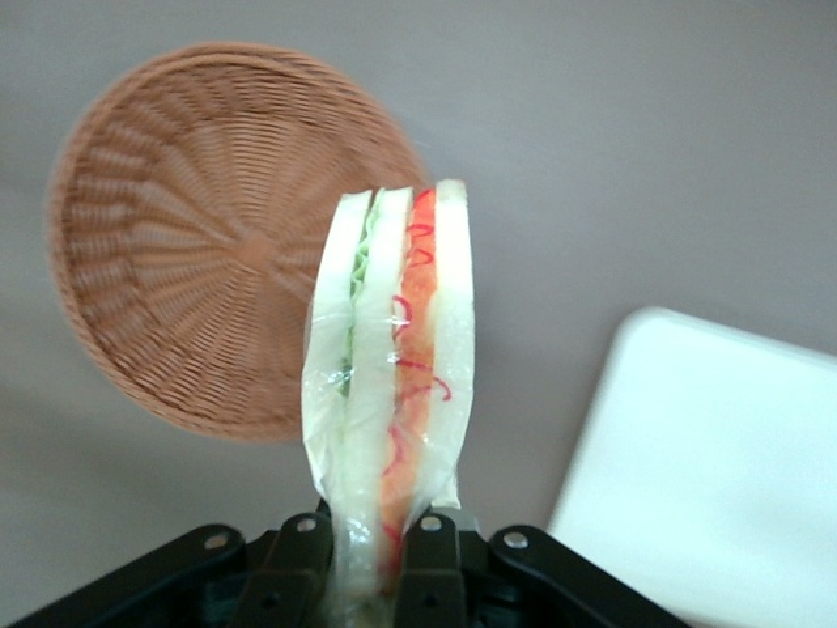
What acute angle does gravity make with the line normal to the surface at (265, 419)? 51 deg
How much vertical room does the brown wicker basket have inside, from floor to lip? 4.6 cm
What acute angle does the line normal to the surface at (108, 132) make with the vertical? 63 deg
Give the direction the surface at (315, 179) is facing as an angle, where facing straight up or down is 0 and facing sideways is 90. 2 deg
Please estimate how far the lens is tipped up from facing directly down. 9 deg
